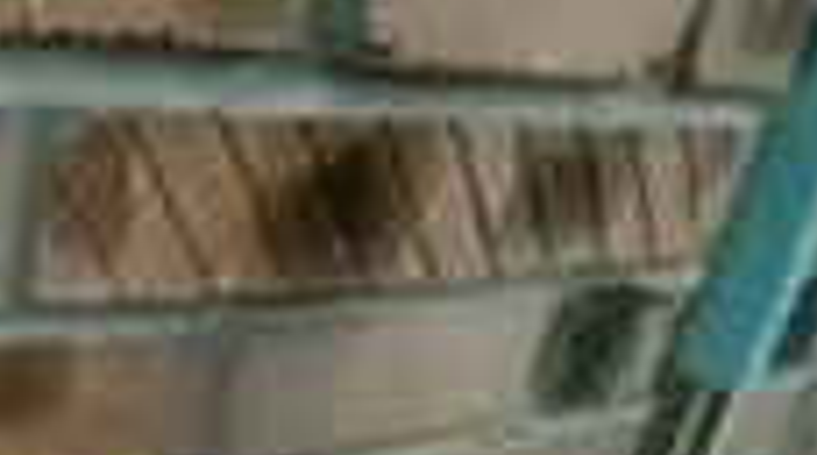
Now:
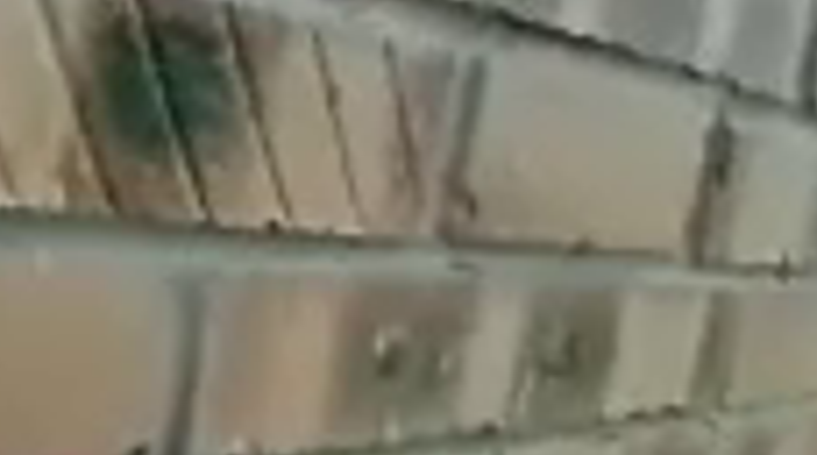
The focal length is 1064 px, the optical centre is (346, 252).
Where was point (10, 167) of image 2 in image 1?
out of view
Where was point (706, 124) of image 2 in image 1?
out of view
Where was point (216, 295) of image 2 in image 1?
out of view
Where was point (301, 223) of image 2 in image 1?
out of view
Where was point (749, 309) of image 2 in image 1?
out of view
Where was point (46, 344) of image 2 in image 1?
out of view
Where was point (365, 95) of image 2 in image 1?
out of view
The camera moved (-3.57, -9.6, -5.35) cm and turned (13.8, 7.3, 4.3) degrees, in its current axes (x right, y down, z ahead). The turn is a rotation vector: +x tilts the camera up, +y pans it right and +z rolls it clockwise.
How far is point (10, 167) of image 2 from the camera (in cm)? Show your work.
Match in image 1: out of view, so can't triangulate
Estimated depth ≈ 20.3 cm
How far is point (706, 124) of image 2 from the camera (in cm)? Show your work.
Match in image 1: out of view, so can't triangulate
Estimated depth ≈ 35.0 cm
